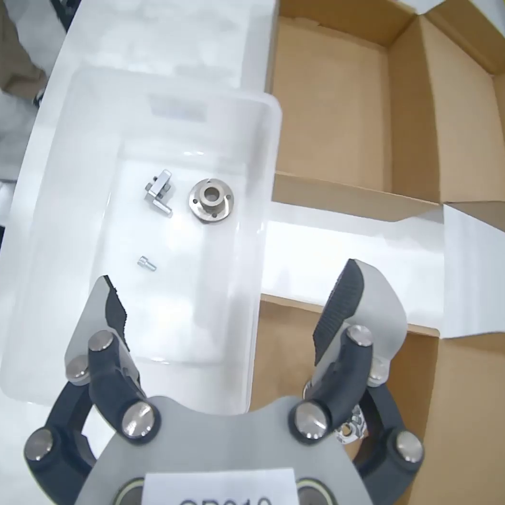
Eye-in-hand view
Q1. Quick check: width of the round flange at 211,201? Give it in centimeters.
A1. 5.7 cm

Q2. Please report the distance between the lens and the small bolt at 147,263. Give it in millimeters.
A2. 270 mm

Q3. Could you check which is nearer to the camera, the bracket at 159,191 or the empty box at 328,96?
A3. The bracket

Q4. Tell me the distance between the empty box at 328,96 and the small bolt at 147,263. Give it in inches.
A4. 13.9 in

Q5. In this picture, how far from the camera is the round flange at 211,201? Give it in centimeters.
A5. 28.9 cm

